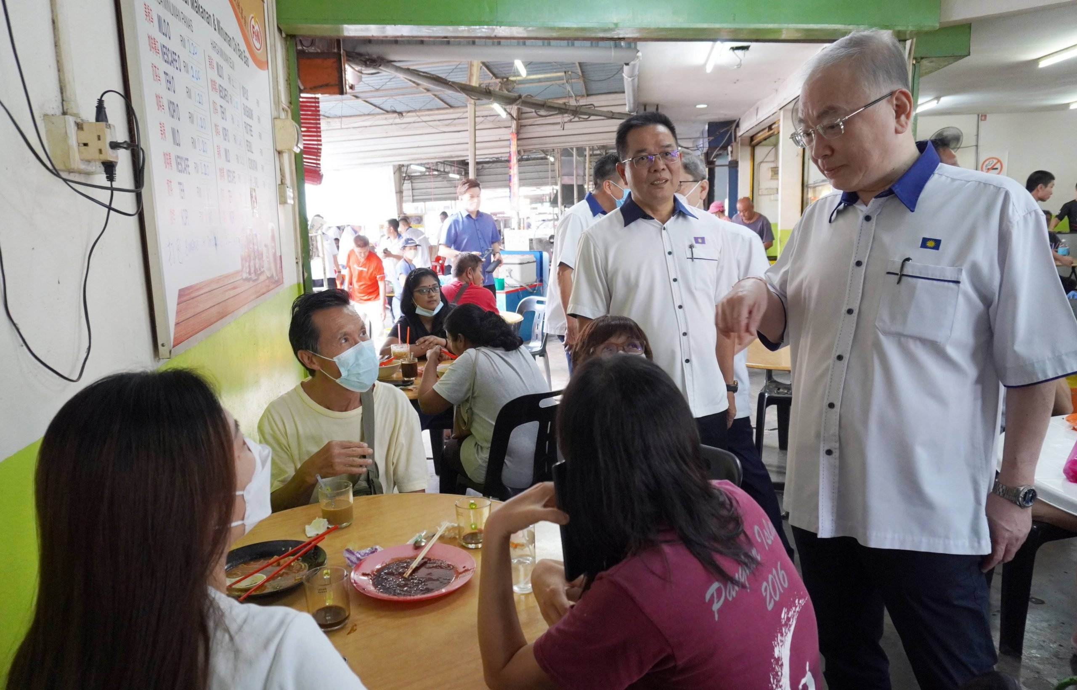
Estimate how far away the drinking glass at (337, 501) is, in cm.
169.7
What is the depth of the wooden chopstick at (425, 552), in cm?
145.7
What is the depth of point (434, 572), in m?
1.451
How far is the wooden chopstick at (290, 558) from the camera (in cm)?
151.6
